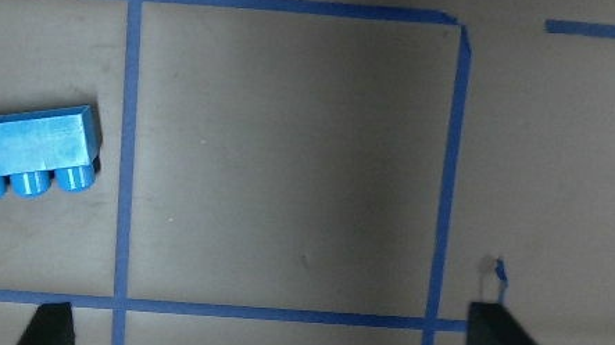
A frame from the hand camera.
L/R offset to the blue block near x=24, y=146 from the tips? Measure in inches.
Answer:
left 6.0
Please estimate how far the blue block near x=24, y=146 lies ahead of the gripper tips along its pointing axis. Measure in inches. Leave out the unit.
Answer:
11.0
